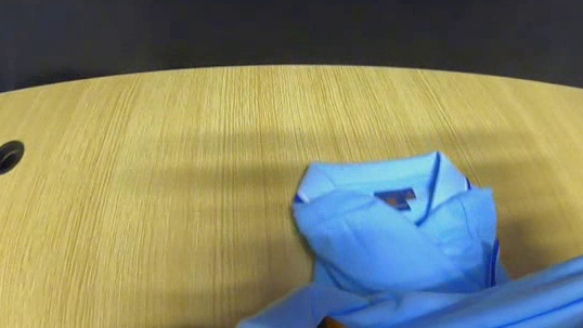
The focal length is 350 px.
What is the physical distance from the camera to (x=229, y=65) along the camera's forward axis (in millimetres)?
431

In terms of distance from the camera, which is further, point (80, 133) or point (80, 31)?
point (80, 133)

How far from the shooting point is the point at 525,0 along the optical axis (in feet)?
1.117

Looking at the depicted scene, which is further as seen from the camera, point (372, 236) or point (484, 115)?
point (484, 115)

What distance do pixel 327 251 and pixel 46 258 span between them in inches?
11.00

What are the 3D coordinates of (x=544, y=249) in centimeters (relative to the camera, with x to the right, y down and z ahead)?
(27.3, 10.3, 29.2)

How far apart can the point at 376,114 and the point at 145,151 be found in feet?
0.936

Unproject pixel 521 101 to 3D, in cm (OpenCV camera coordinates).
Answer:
(37.8, -12.3, 47.5)

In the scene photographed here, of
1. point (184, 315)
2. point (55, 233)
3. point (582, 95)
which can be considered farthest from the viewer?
point (582, 95)

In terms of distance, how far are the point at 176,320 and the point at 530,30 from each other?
60.1 centimetres

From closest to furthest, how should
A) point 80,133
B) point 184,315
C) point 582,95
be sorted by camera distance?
1. point 184,315
2. point 80,133
3. point 582,95

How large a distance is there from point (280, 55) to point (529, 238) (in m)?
0.385

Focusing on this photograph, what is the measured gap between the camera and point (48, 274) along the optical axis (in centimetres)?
26.2

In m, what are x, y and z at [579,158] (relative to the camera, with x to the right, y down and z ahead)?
(0.430, -0.015, 0.390)

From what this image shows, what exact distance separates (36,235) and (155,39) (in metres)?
0.285

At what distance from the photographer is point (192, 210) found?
0.325 m

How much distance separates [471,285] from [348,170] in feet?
0.559

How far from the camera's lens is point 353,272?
0.268m

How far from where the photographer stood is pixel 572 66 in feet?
1.488

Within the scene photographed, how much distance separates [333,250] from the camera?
282mm

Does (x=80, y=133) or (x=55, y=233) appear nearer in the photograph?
(x=55, y=233)

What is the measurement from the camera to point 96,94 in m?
0.433

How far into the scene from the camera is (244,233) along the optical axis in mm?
309
